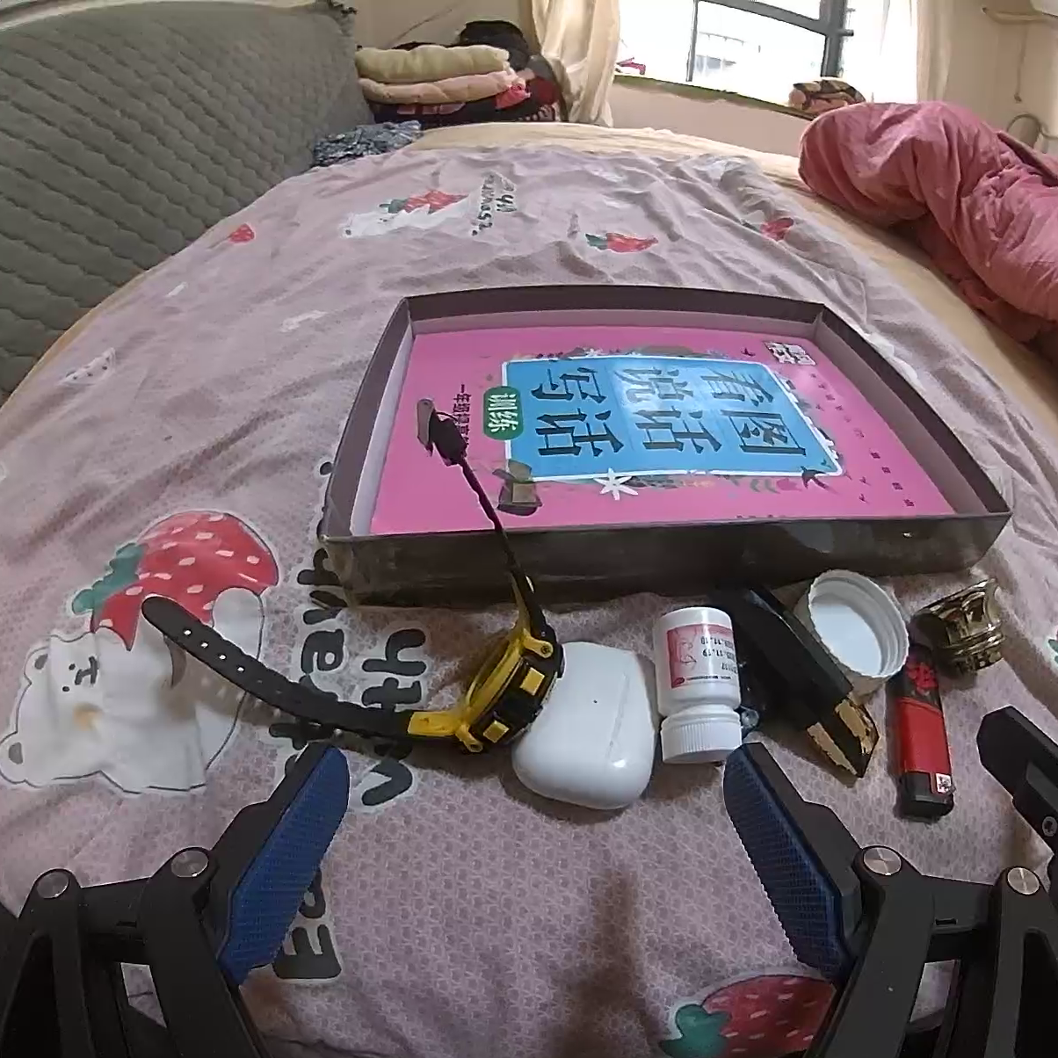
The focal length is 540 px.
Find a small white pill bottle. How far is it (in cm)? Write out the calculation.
Position in the image: (693, 640)
Endpoints: (691, 607), (704, 762)
Apparent size = sqrt((704 - 691)^2 + (762 - 607)^2) = 156 px
True size: about 4.8 cm
Depth = focal length * true size / apparent size = 540 * 4.8 / 156 = 16.6 cm
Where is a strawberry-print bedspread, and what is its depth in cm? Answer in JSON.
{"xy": [484, 934], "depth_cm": 13.9}
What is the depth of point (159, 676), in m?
0.177
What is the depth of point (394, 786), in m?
0.161
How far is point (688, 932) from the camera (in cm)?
13.8
